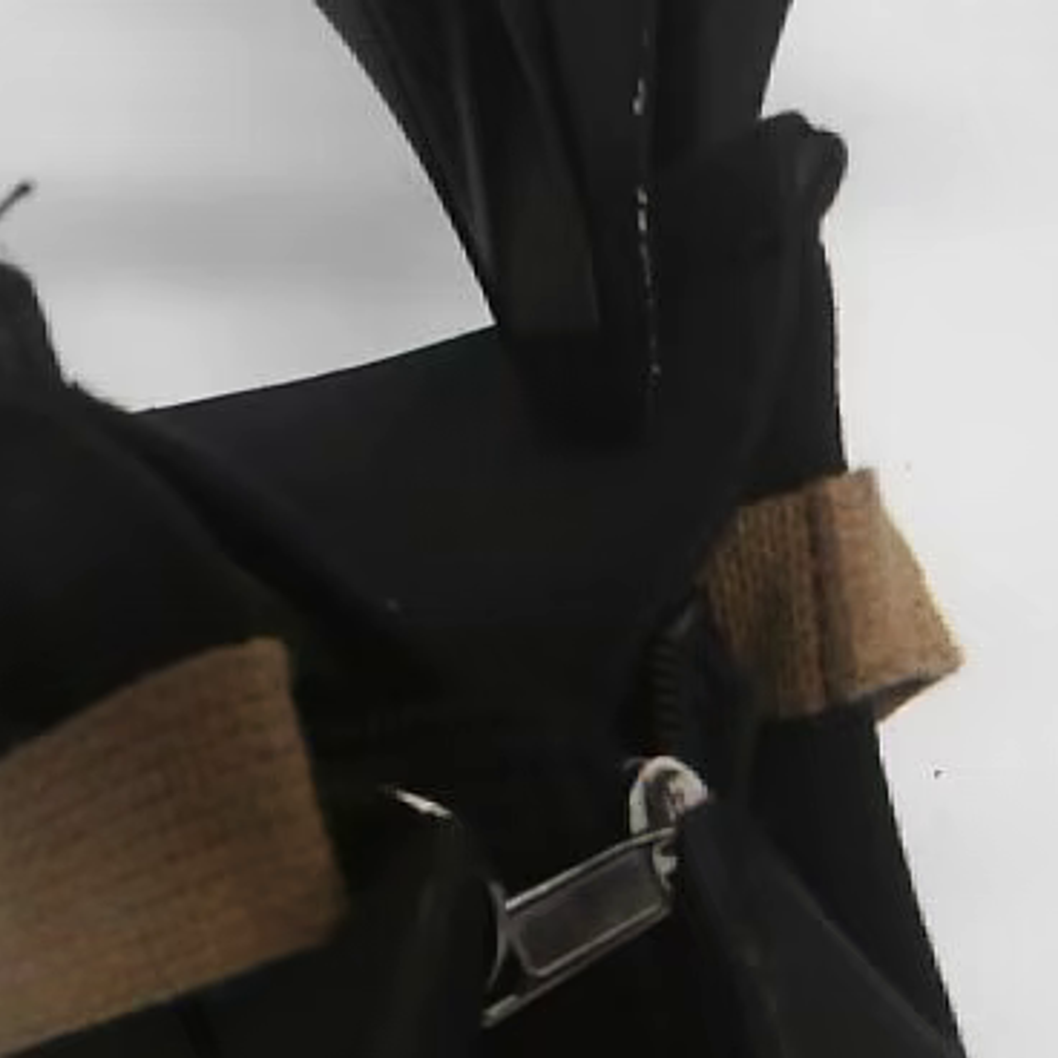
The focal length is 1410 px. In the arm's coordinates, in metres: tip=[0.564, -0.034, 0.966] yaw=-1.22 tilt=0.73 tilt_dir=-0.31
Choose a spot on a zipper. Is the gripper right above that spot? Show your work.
Zipper: at (662, 674)
Spot straight below the gripper: (551, 930)
Error right in the picture ≈ 0.018 m
Error up in the picture ≈ 0.025 m
Picture right, in the arm's axes = (cos(yaw), sin(yaw)) = (cos(-1.22), sin(-1.22)) = (0.344, -0.939)
Picture up, in the arm's axes = (-sin(yaw), cos(yaw)) = (0.939, 0.344)
Move = error right × picture right + error up × picture up = 0.018 × (0.344, -0.939) + 0.025 × (0.939, 0.344) = (0.030, -0.008) m
Target = tip + move = (0.564, -0.034) + (0.030, -0.008) = (0.594, -0.042) m
Length of the move = √(0.030² + (-0.008)²) = 0.031 m
Lined up (within 0.02 m)? 0.031 ≥ 0.02, so no
